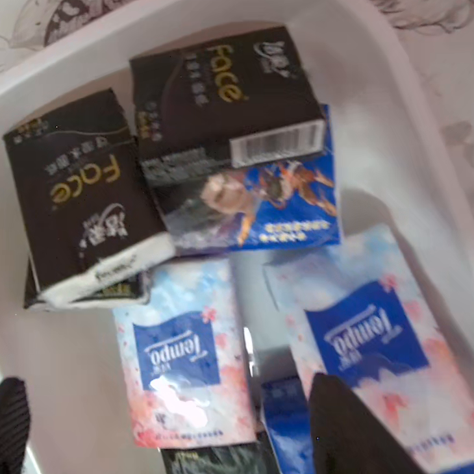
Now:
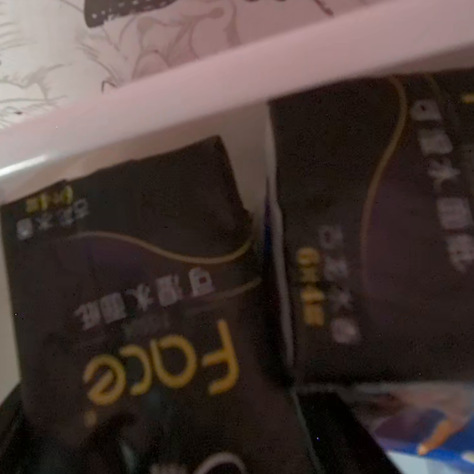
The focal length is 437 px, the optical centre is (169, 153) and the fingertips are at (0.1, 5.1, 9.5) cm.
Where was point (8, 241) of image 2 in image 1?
[9, 147]
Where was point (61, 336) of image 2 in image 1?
[39, 179]
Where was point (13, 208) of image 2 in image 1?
[11, 133]
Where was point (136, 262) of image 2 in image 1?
[72, 140]
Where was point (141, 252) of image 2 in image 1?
[74, 135]
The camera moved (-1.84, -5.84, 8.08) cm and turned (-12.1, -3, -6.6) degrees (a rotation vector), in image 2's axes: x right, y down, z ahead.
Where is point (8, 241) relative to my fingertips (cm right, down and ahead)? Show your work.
Same point in image 1: (9, 147)
Lens distortion: small
Corrected for the turn = (9, 147) rotated by (12.1, 3, 6.6) degrees = (37, 37)
Disparity in y = 37 - 241 = -204 px
Pixels from centre = 37 - 153 = -116 px
Depth = (focal length * move down - pixels from centre * move ahead) / disparity = (437 * (-5.84) - (-116) * 8.08) / (-204) = (-2552.08 - (-937.28)) / (-204) = -1614.8 / (-204) = 7.9 cm
Right of the camera = (x - centre x) * depth / focal length = (8 - 169) * 7.9 / 437 = -2.9 cm
Down from the camera = (y - centre y) * depth / focal length = (241 - 153) * 7.9 / 437 = 1.6 cm
Offset = (right, down, depth) - fingertips = (-2.9, 1.6, 7.9) - (0.1, 5.1, 9.5) = (-3.0, -3.5, -1.6) cm
Between the fingers? no
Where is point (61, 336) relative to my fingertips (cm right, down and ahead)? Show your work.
Same point in image 1: (39, 179)
Lens distortion: small
Corrected for the turn = (39, 179) rotated by (12.1, 3, 6.6) degrees = (65, 73)
Disparity in y = 73 - 336 = -263 px
Pixels from centre = 73 - 153 = -80 px
Depth = (focal length * move down - pixels from centre * move ahead) / disparity = (437 * (-5.84) - (-80) * 8.08) / (-263) = (-2552.08 - (-646.4)) / (-263) = -1905.68 / (-263) = 7.2 cm
Right of the camera: about -1.8 cm
Down from the camera: about 2.8 cm
Offset = (right, down, depth) - fingertips = (-1.8, 2.8, 7.2) - (0.1, 5.1, 9.5) = (-1.9, -2.3, -2.3) cm
Between the fingers? no
